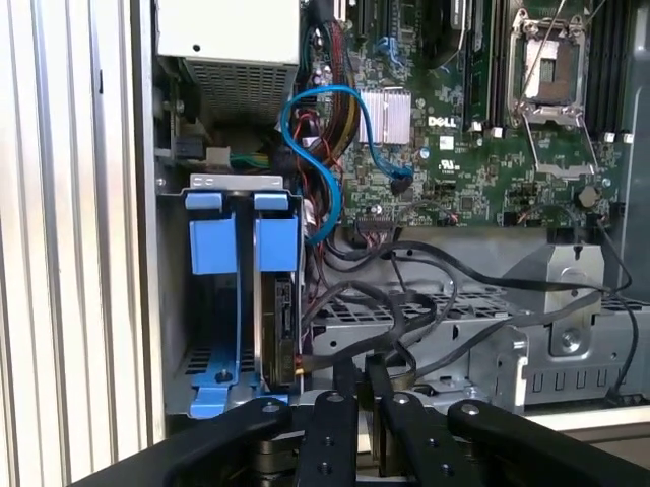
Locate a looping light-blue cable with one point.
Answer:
(332, 89)

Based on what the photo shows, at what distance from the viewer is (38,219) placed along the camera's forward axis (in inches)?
12.36

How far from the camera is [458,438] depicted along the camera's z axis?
11.1cm

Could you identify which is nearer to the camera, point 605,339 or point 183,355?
point 183,355

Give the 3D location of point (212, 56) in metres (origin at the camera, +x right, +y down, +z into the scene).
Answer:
(-0.050, -0.086, 0.178)

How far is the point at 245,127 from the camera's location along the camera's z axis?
320 mm

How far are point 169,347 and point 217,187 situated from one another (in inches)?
3.76

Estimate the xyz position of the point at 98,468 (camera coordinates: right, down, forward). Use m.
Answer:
(-0.193, 0.187, 0.339)

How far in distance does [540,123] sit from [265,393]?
13.41 inches

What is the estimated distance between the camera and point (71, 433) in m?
0.33

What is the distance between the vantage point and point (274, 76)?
201mm

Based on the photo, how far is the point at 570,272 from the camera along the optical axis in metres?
0.30

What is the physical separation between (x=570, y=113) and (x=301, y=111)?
0.26 metres

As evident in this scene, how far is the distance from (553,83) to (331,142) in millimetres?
237

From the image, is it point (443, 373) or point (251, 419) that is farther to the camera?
point (443, 373)

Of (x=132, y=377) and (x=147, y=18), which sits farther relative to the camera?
(x=132, y=377)

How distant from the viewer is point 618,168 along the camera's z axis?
0.39 meters

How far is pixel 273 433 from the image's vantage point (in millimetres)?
112
